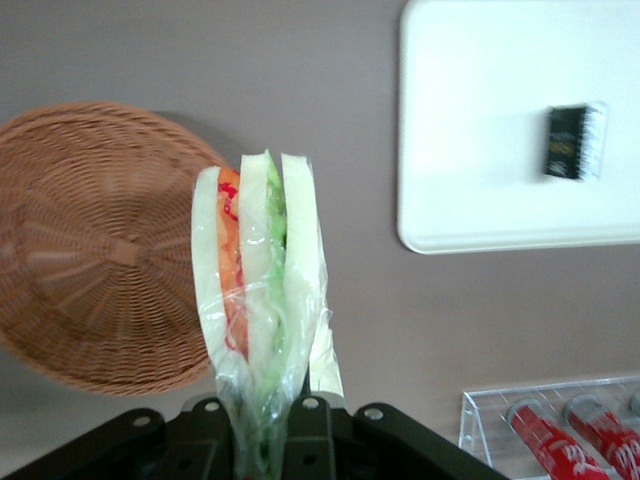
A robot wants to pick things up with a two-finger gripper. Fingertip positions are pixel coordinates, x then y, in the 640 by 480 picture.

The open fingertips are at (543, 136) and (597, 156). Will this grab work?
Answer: Yes

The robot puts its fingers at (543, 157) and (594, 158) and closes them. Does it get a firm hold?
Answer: Yes

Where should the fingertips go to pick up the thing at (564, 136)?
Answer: [[563, 184], [575, 100]]

